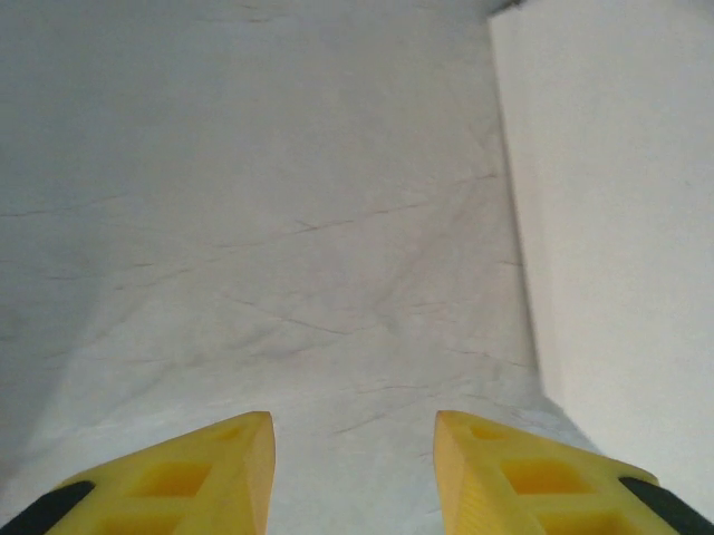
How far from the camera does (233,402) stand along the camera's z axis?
18.5 centimetres

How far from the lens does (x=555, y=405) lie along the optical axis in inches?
10.53

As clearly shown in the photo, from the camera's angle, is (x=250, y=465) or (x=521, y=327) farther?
(x=521, y=327)

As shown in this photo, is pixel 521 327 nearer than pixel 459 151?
No

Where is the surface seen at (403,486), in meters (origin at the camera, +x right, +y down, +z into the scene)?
(0.028, 0.116, 0.232)

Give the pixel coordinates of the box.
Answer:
[625, 223]

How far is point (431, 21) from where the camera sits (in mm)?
187

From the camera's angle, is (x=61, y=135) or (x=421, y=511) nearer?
(x=61, y=135)

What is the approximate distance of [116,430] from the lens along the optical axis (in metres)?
0.17

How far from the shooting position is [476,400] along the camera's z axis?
9.49 inches

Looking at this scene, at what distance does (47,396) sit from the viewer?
15.7 cm

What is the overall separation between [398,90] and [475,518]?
0.17 meters

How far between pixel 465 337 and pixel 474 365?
0.060 ft

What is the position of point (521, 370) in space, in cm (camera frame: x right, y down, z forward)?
(9.8, 5.8, 25.0)

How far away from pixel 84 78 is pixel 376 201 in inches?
4.57

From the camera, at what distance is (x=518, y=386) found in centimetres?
25.2

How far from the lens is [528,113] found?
19.6 cm

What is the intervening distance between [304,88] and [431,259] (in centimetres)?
9.6
